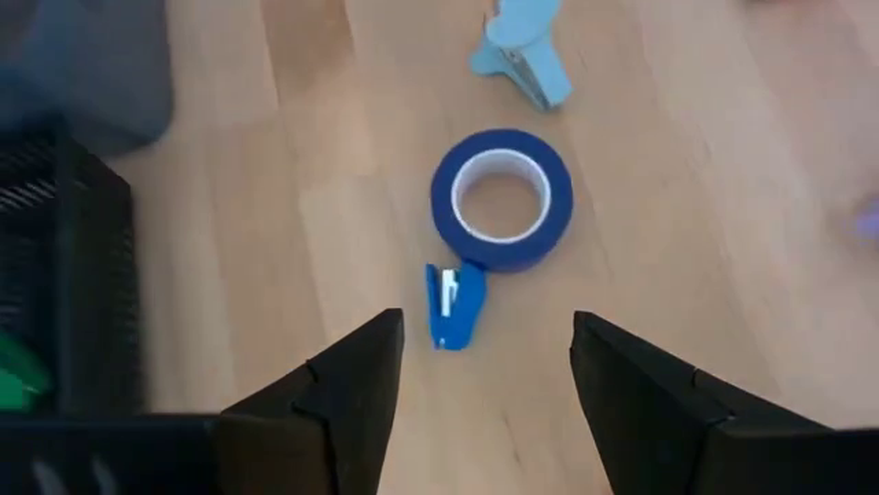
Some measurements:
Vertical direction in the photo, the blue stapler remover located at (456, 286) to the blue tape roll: up.
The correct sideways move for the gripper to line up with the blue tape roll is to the right.
